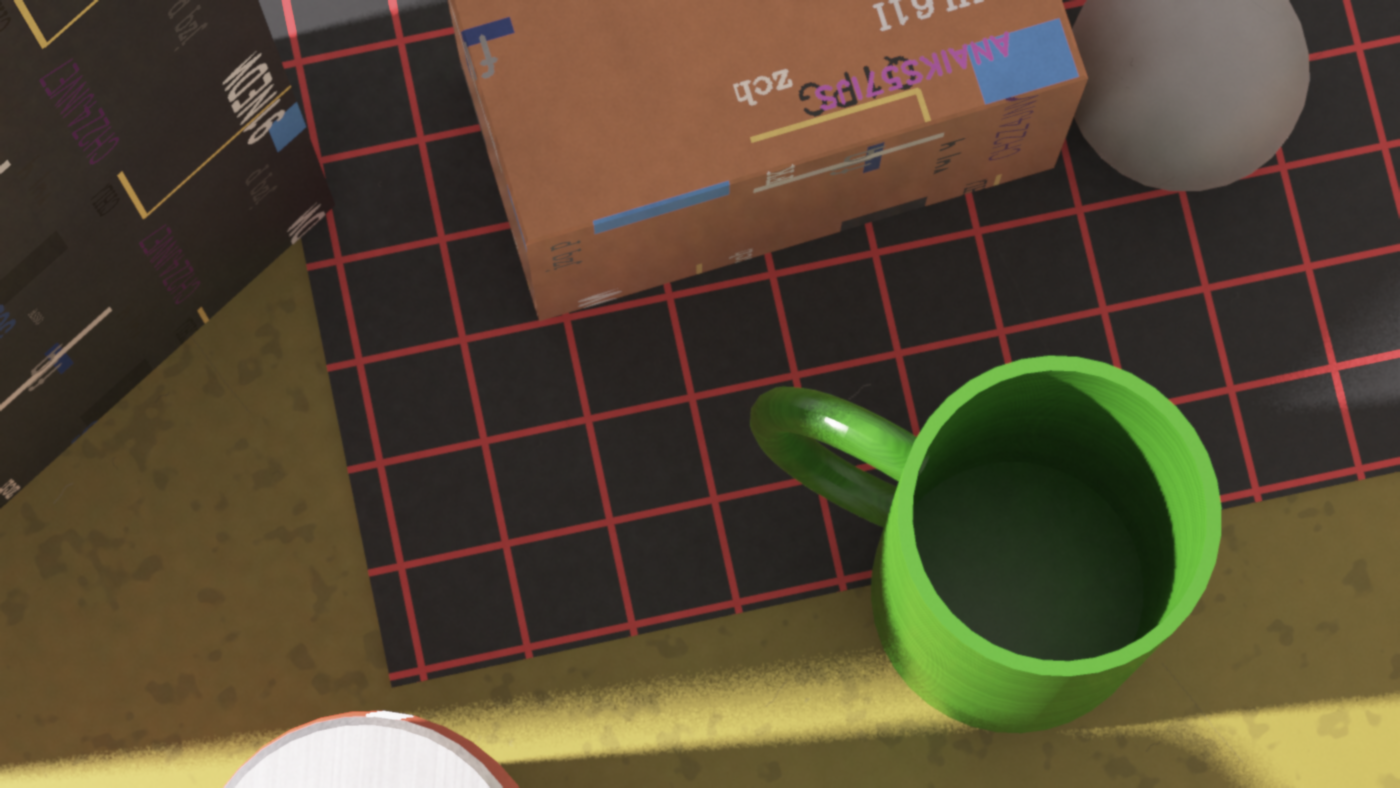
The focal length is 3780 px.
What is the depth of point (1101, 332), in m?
0.901
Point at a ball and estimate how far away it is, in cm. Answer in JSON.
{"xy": [1190, 87], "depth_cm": 85.6}
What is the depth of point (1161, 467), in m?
0.815
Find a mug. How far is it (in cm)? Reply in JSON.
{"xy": [1017, 531], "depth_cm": 88.7}
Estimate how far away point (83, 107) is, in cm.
71.2
